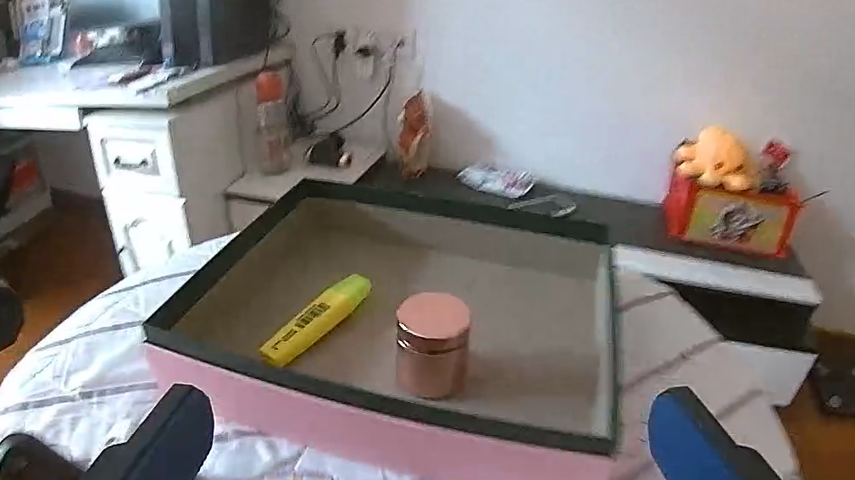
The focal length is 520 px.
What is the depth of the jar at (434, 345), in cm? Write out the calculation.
Actual span ≈ 4.1 cm
Edge pixels: (397, 345), (468, 345)
Span in pixels = 468 − 397 = 71 px
Distance = focal length × actual span ÷ span in pixels = 520 × 4.1 ÷ 71 = 30.0 cm
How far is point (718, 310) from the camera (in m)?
1.040
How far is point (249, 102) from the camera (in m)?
1.233
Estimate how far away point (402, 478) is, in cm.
26.6
